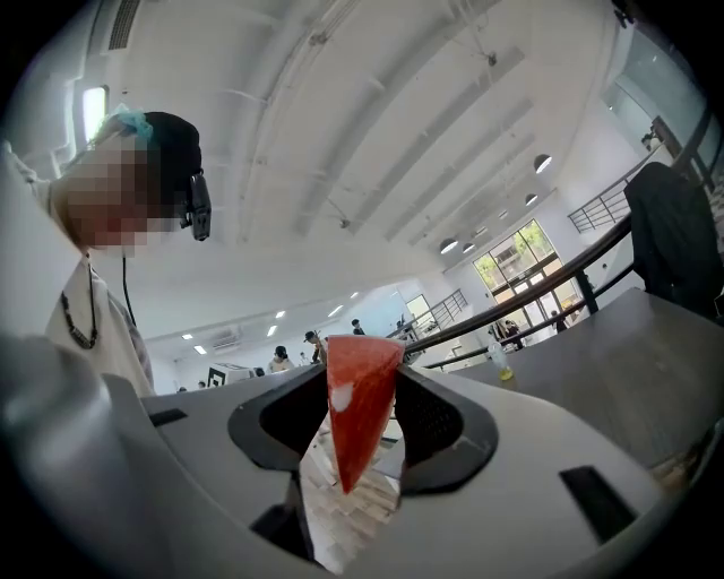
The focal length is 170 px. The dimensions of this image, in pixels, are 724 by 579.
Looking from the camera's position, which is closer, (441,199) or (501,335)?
(441,199)

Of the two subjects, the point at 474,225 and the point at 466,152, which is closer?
the point at 466,152

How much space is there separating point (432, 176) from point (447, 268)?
468.1 centimetres

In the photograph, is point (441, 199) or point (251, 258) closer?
point (251, 258)

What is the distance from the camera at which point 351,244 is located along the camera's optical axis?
169.53 inches

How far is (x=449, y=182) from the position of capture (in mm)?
3756

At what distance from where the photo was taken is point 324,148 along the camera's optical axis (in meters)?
2.104

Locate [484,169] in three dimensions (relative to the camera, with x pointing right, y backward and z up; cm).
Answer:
(357.0, -374.5, 335.1)

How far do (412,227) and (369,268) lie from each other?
2194 mm

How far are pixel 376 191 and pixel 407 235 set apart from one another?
2412 mm

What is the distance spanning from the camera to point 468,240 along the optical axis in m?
6.271

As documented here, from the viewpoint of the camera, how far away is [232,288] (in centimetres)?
216.2

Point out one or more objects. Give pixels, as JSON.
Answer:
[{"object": "watermelon slice", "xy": [358, 413]}]

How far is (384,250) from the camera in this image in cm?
510.6

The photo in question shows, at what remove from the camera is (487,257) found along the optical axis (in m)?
6.347

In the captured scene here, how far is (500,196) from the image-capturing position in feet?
16.530

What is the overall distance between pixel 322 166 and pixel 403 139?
158.8cm

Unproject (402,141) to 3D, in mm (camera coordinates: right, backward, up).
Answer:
(752, -2562, 2628)
